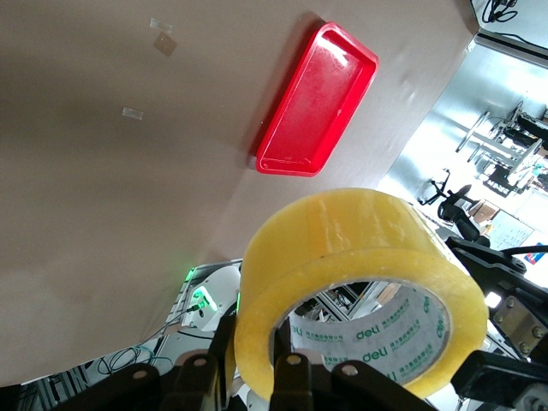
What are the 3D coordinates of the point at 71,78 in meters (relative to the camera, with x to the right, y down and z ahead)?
(-0.263, -0.168, 0.422)

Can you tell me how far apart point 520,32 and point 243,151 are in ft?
3.451

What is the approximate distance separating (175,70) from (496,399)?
1.742ft

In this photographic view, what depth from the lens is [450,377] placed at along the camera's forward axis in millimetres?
159

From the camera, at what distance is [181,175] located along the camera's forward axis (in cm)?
64.2

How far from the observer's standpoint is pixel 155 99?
0.514 meters

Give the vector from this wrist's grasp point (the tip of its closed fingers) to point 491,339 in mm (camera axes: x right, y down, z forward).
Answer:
(170, 35, 80)

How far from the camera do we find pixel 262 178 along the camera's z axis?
2.704 ft

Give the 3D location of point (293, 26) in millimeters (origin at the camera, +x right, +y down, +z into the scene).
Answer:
(30, -333, 603)

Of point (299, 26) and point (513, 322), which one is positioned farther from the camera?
point (299, 26)

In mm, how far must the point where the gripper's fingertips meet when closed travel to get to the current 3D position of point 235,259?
827

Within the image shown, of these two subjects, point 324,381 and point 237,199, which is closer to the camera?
point 324,381

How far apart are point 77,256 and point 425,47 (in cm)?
104.0

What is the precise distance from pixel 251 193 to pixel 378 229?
2.339 ft

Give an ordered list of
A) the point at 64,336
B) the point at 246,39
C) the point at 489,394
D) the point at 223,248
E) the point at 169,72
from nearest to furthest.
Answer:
the point at 489,394, the point at 169,72, the point at 246,39, the point at 64,336, the point at 223,248

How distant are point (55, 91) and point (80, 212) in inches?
8.11

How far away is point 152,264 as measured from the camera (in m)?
0.746

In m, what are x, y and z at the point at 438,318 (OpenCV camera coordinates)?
(0.075, 0.050, 0.152)

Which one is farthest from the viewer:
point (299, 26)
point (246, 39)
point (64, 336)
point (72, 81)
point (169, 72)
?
point (64, 336)

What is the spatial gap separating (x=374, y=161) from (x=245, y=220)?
58.7 cm

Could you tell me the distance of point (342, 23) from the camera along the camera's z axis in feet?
2.239

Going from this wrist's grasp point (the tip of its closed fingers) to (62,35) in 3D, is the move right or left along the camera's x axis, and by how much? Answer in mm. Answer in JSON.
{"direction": "left", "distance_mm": 244}

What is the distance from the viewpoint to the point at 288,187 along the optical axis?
36.73 inches

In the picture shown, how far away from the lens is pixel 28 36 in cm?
37.1

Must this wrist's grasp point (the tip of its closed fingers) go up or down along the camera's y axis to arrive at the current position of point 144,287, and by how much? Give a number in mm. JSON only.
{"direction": "down", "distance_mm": 121}

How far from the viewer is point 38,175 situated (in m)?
0.466
